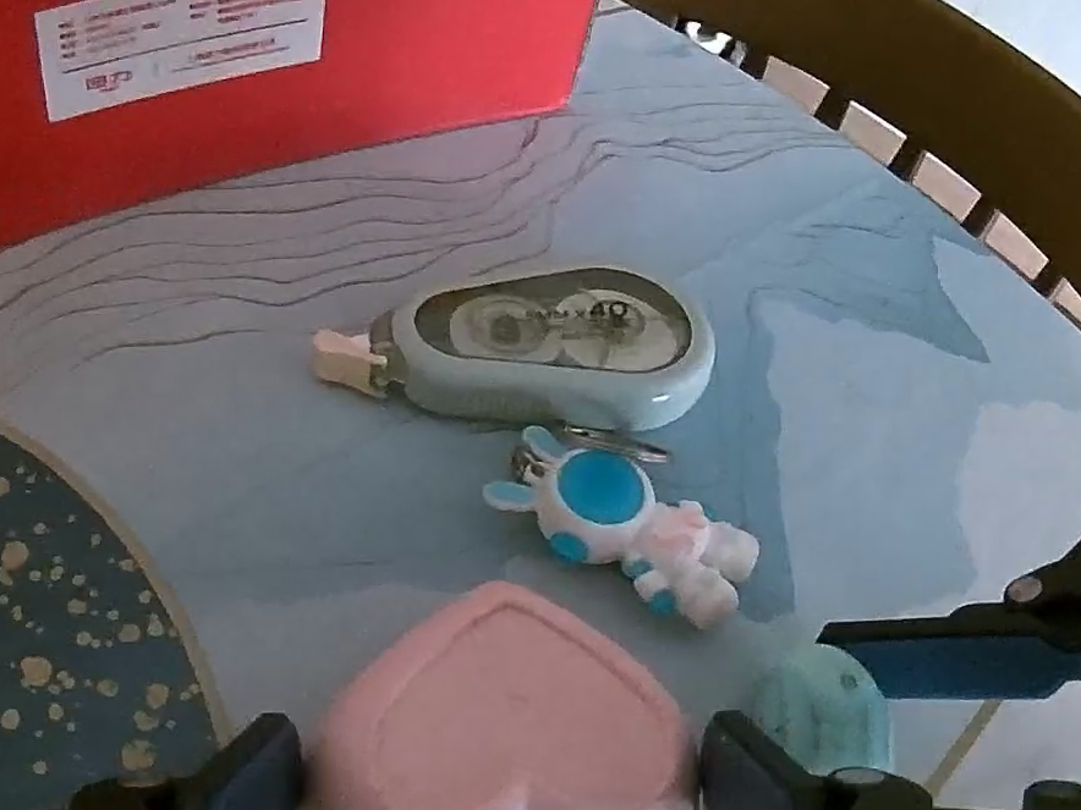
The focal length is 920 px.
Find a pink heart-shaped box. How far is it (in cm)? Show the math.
Location: (499, 739)
Endpoints: (311, 763), (688, 736)
Size in pixels = √((688 − 311)² + (763 − 736)²) = 378 px
Actual size ≈ 6.4 cm
Distance = focal length × actual size ÷ size in pixels = 920 × 6.4 ÷ 378 = 15.6 cm
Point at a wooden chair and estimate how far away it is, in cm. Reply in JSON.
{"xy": [1000, 128], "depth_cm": 39.1}
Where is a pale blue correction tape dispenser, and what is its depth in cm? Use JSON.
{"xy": [560, 342], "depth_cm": 22.0}
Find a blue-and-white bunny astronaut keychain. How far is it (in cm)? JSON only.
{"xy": [621, 532], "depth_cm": 18.7}
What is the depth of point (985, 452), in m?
0.243
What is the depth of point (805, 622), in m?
0.199
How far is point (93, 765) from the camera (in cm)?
15.7
